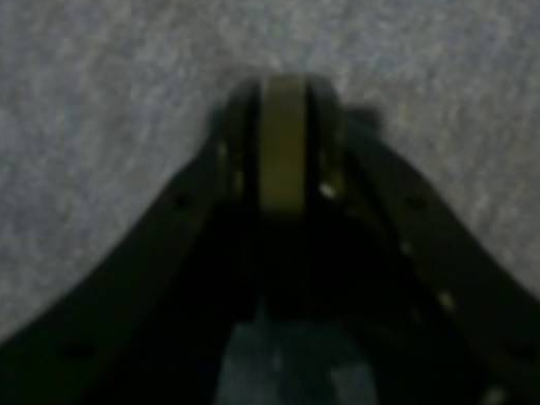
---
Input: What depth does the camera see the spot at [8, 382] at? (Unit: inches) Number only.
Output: 2.3
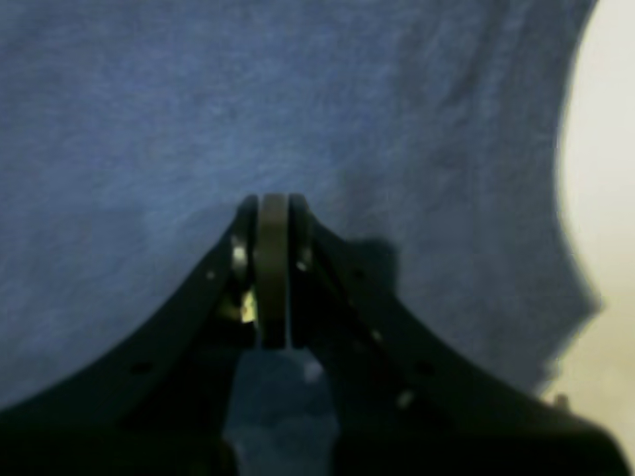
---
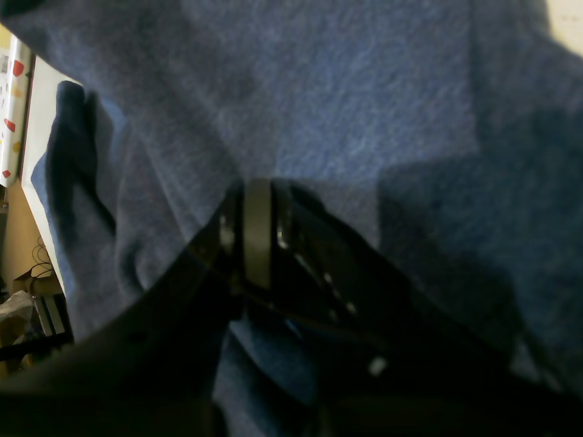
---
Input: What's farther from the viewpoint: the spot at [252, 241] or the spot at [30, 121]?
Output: spot at [30, 121]
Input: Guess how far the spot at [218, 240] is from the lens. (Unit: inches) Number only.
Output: 3.3
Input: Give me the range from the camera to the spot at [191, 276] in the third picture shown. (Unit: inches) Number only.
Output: 2.9
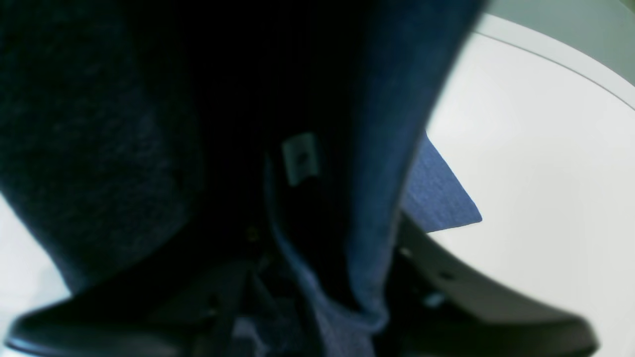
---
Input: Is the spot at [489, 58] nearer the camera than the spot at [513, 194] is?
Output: no
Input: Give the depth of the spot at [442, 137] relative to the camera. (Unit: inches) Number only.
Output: 10.7
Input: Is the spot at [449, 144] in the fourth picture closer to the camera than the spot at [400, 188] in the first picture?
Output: no
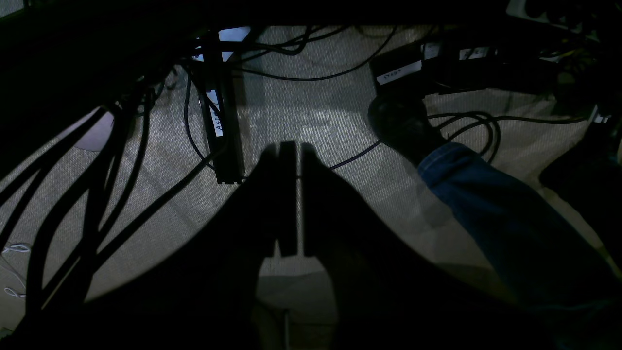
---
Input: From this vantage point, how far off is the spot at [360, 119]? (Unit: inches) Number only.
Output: 23.9
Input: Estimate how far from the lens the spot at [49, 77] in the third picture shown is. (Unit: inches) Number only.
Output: 11.1
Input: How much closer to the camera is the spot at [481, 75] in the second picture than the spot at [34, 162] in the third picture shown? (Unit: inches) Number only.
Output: 7.9
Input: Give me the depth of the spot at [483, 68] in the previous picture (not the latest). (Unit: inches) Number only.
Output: 12.9
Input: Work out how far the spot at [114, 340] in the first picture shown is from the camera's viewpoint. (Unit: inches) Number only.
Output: 2.4
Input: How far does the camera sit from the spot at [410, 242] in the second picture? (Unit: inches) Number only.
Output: 5.1
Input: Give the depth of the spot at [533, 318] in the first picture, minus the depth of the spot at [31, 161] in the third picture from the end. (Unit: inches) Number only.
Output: -10.5
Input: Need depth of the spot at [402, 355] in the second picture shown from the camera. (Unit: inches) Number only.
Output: 2.4
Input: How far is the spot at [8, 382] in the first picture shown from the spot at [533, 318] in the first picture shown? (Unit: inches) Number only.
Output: 2.1
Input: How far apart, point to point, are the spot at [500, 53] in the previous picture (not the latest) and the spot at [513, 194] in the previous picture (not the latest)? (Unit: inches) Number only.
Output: 8.3
